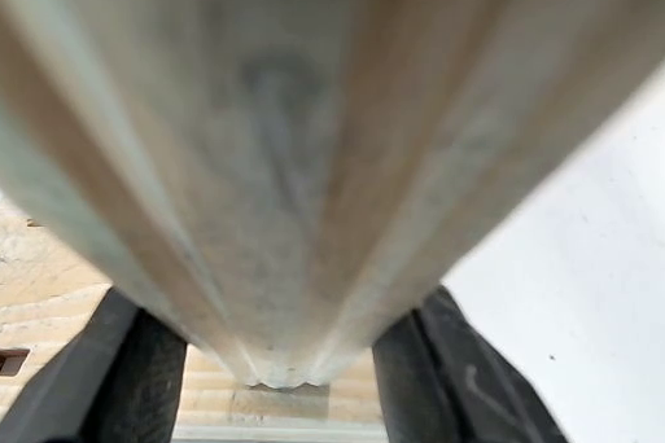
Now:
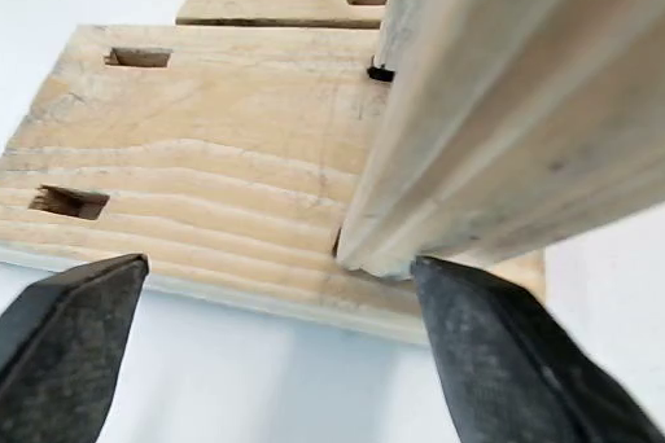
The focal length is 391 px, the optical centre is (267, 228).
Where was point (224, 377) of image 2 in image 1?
hidden
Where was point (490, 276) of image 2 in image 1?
on the gripper
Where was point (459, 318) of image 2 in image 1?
on the gripper
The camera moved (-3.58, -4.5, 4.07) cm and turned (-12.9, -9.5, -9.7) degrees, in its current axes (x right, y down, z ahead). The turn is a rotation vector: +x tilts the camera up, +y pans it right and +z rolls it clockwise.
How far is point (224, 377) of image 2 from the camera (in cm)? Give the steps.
Match in image 1: hidden, so can't triangulate
Depth ~ 15.1 cm
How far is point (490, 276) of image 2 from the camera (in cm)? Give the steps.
Match in image 1: it moves with the camera, so can't triangulate
Depth ~ 7.2 cm
